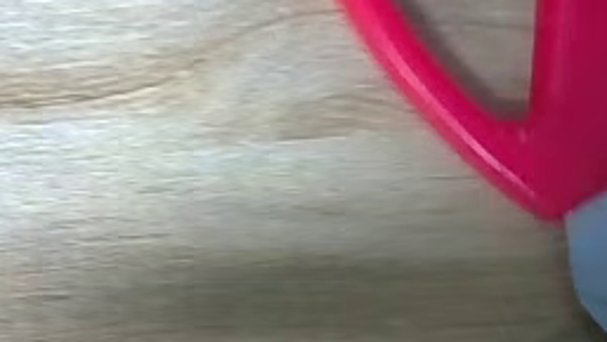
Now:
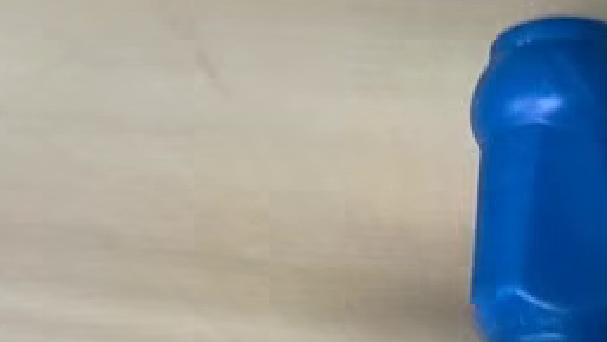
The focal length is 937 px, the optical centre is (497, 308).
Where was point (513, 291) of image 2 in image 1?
moved
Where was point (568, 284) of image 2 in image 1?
moved
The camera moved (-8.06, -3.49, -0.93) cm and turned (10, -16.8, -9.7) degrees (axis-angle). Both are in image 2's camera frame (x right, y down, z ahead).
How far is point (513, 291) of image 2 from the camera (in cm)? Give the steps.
Match in image 1: it moved, so can't triangulate
Estimated depth: about 8.6 cm
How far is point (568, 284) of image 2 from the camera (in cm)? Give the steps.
Match in image 1: it moved, so can't triangulate
Estimated depth: about 8.6 cm
